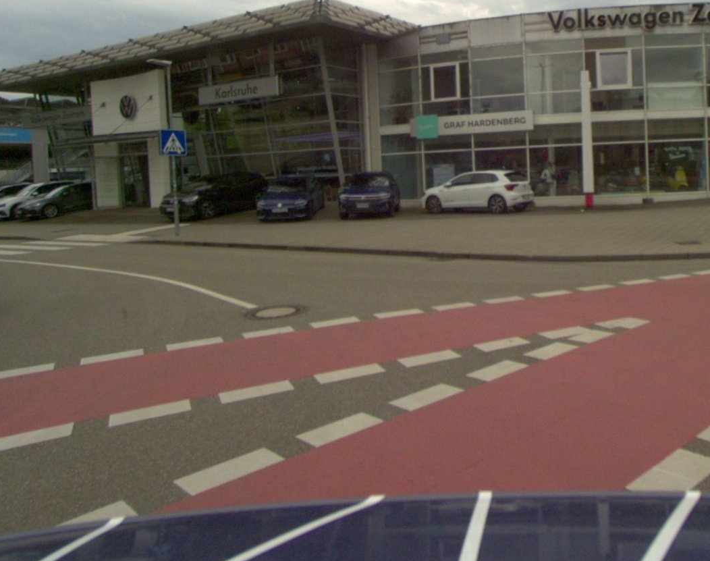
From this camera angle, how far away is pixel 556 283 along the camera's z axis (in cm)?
897

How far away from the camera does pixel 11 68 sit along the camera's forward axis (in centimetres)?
3267

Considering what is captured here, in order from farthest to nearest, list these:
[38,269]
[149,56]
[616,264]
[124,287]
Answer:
1. [149,56]
2. [38,269]
3. [124,287]
4. [616,264]

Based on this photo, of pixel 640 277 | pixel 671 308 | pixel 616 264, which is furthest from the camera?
pixel 616 264

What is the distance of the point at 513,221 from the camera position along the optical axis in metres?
17.6

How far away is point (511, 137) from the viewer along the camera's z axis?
23368mm

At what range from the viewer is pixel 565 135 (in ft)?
73.2

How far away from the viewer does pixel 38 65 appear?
103 feet

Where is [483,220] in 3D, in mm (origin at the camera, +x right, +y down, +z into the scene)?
(4094, -1832, 18774)

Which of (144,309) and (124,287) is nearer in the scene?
(144,309)

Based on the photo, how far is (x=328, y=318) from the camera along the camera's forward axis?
25.8ft

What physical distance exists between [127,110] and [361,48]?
11527 millimetres

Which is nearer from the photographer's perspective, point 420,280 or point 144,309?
point 144,309

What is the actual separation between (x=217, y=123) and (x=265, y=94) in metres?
5.39

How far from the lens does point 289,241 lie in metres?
16.9

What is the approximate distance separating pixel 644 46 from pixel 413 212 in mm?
10599

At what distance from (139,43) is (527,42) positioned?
15614mm

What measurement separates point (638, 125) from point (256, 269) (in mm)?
15790

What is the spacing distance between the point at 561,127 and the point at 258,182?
496 inches

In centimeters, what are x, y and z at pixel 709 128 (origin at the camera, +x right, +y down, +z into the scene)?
(1345, -558, 2060)

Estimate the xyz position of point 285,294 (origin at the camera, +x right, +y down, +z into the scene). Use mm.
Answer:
(-942, 165, 9899)

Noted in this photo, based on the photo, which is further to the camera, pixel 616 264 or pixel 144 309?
pixel 616 264

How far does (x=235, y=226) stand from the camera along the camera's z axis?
22128 millimetres
